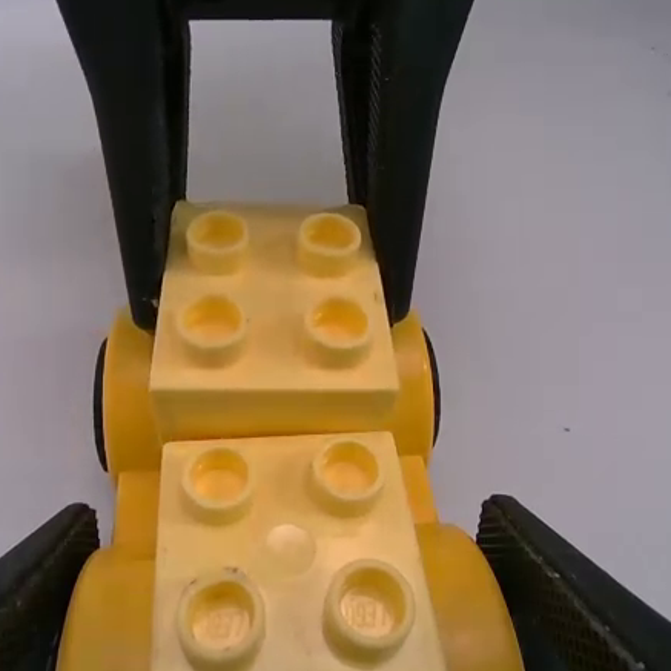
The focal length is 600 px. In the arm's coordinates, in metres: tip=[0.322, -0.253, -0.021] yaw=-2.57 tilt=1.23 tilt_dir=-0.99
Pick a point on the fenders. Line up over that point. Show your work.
Fenders: at (108, 628)
Spot straight below the gripper: (289, 535)
Error right in the image ~ -0.019 m
Error up in the image ~ -0.020 m
Image right, in the arm's axes = (cos(yaw), sin(yaw)) = (cos(-2.57), sin(-2.57)) = (-0.841, -0.541)
Image up, in the arm's axes = (-sin(yaw), cos(yaw)) = (0.541, -0.841)
Move = error right * image right + error up * image up = -0.019 * (-0.841, -0.541) + (-0.020) * (0.541, -0.841) = (0.005, 0.027) m
New position = tip + move = (0.322, -0.253) + (0.005, 0.027) = (0.327, -0.226) m
Length of the move = sqrt(0.005**2 + 0.027**2) = 0.027 m
Lined up before moving (within 0.02 m)? 0.027 >= 0.02, so no
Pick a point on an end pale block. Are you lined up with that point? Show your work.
End pale block: at (271, 280)
Spot straight below the gripper: (289, 535)
Error right in the image ~ -0.001 m
Error up in the image ~ 0.028 m
Image right, in the arm's axes = (cos(yaw), sin(yaw)) = (cos(-2.57), sin(-2.57)) = (-0.841, -0.541)
Image up, in the arm's axes = (-sin(yaw), cos(yaw)) = (0.541, -0.841)
Move = error right * image right + error up * image up = -0.001 * (-0.841, -0.541) + 0.028 * (0.541, -0.841) = (0.016, -0.023) m
New position = tip + move = (0.322, -0.253) + (0.016, -0.023) = (0.338, -0.276) m
Length of the move = sqrt(0.016**2 + (-0.023)**2) = 0.028 m
Lined up (within 0.02 m)? 0.028 >= 0.02, so no
